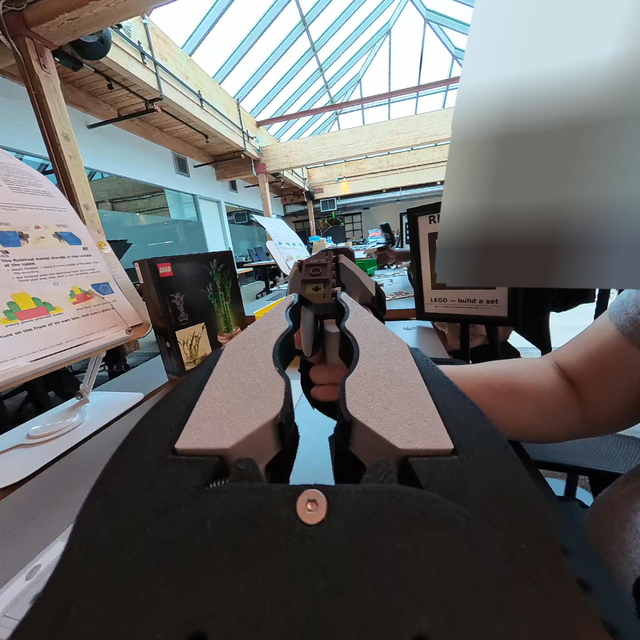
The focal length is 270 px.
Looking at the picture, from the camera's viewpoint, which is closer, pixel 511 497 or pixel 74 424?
pixel 511 497

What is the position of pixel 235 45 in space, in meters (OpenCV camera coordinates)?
(-1.461, -4.758, 4.660)

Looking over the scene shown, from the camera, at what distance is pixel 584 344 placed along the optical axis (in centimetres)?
29.2

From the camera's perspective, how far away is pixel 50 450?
397 millimetres

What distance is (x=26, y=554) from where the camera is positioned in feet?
0.832

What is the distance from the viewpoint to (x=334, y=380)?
235 mm

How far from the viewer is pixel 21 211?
0.415 metres

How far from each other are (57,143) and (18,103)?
168.6cm

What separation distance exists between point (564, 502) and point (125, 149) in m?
6.309

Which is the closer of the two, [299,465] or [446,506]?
[446,506]

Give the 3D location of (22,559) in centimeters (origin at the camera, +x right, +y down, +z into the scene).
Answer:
(-27.7, 22.3, 25.0)

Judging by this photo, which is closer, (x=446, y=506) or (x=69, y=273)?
(x=446, y=506)

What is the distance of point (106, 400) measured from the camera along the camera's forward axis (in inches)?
20.67

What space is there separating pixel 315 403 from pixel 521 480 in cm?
19.1

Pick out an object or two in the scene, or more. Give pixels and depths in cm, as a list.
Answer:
- black lego set box (194, 308): 55.5 cm
- stand (52, 277): 42.1 cm
- framed sign (464, 298): 68.6 cm
- grey table (69, 485): 33.1 cm

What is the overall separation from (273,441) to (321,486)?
2.2 cm

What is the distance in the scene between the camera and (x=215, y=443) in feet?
0.213

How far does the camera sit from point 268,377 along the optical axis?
8.3 centimetres
